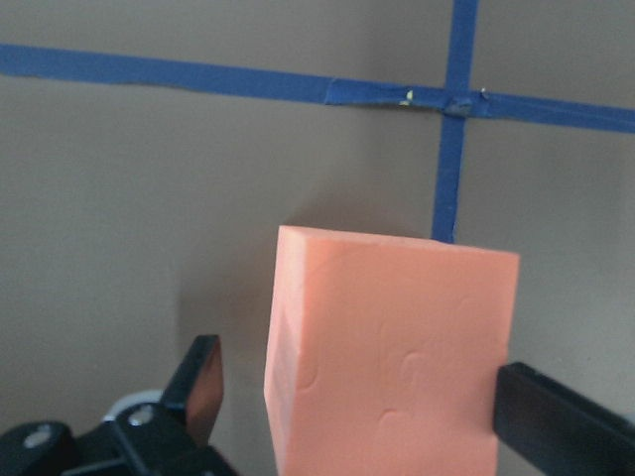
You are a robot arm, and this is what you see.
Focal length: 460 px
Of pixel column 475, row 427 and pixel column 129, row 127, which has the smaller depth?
pixel column 475, row 427
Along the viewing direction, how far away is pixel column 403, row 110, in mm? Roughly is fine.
186
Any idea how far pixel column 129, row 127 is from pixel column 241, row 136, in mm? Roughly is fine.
39
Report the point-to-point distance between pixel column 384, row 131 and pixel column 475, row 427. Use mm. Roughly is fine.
112
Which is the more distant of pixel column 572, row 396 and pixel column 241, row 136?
pixel column 241, row 136
